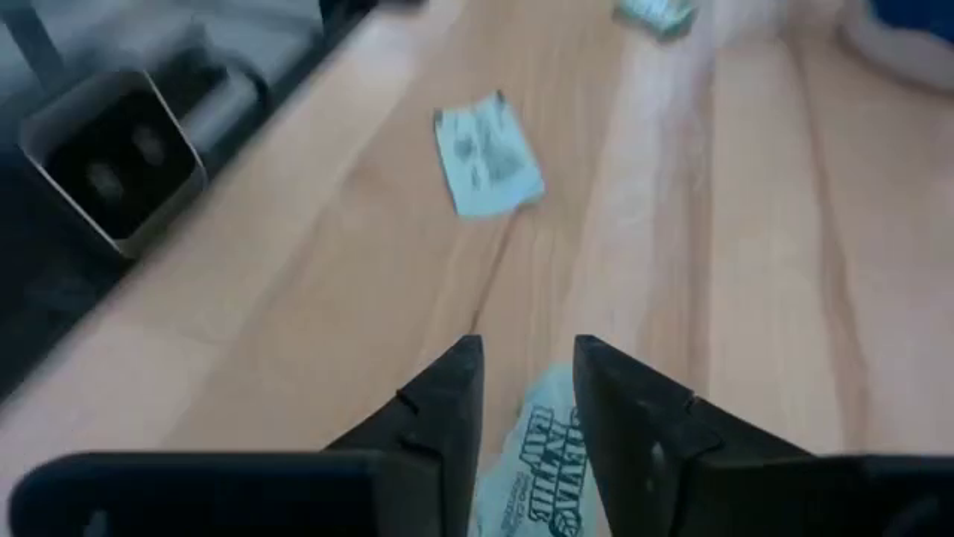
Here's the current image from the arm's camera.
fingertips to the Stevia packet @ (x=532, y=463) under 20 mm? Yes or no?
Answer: no
